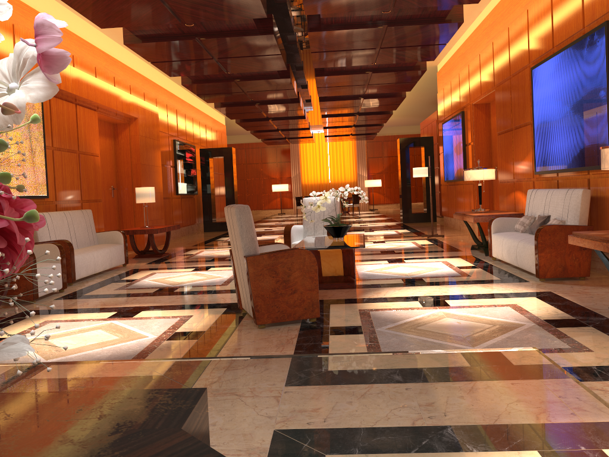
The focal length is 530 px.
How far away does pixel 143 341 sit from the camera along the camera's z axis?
3878 mm

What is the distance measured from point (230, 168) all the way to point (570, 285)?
11.7 metres

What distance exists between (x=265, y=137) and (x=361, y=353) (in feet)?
66.2

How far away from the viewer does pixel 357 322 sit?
4.12 m

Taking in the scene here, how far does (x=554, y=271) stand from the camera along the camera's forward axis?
17.7ft

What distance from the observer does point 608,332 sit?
3545mm

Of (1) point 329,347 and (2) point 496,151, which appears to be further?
(2) point 496,151

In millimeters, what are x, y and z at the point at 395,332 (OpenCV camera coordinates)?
(655, 900, 3779)

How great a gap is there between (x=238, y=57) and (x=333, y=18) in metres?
2.06

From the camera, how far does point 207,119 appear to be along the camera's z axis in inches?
698

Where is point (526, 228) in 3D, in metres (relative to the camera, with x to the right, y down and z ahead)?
(2.76, 0.26, 6.57)

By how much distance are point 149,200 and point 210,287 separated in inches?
153

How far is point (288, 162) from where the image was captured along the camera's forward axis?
27.2 meters

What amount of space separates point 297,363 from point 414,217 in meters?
14.9

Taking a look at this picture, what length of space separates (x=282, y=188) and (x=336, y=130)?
7373 mm

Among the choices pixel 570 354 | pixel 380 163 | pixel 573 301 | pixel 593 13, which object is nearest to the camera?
pixel 570 354

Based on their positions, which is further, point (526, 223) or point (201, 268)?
point (201, 268)

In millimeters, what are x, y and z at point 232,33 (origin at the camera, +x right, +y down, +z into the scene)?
(-1015, -2459, 7462)

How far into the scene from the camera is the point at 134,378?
86 centimetres

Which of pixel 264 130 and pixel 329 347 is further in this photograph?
pixel 264 130

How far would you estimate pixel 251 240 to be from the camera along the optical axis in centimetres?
409

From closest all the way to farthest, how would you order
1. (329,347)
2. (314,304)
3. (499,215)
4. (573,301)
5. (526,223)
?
(329,347), (314,304), (573,301), (526,223), (499,215)

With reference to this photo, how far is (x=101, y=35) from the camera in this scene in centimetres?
977
